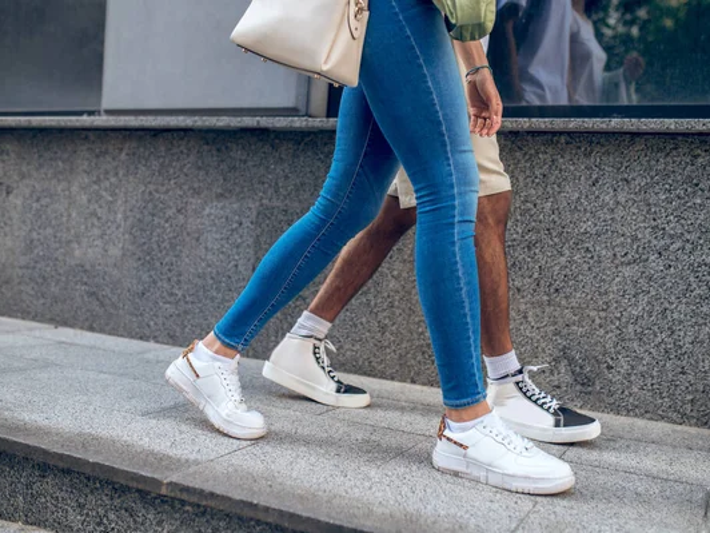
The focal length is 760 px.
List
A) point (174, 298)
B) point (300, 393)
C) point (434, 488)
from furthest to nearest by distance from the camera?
point (174, 298) > point (300, 393) > point (434, 488)

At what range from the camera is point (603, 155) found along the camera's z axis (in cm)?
297

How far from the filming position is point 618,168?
116 inches

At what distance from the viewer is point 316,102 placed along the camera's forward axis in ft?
11.6

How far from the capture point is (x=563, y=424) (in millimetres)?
2372

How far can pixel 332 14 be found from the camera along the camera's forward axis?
1773mm

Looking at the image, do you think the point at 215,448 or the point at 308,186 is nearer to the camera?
the point at 215,448

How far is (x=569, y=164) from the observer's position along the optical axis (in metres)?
3.02

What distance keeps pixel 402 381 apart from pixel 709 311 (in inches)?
49.4

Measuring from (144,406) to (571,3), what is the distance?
2.41 metres

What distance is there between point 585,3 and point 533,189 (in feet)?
2.88

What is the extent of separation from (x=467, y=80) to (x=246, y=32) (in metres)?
0.68

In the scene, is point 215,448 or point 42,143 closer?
point 215,448

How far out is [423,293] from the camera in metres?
1.89

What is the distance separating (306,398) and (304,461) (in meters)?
0.85

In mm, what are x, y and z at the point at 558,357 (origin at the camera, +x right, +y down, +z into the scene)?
(810, 361, 3000)

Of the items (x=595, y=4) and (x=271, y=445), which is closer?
(x=271, y=445)

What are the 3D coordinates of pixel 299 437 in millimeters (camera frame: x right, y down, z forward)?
(-160, 495, 2198)

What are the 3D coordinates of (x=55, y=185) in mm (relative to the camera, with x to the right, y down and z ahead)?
(-1665, -452, 4241)

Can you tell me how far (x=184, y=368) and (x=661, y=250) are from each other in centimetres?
182

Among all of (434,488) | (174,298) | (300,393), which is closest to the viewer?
(434,488)

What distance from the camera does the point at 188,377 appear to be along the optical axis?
2196 mm

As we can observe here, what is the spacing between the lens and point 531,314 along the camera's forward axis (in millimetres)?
3045
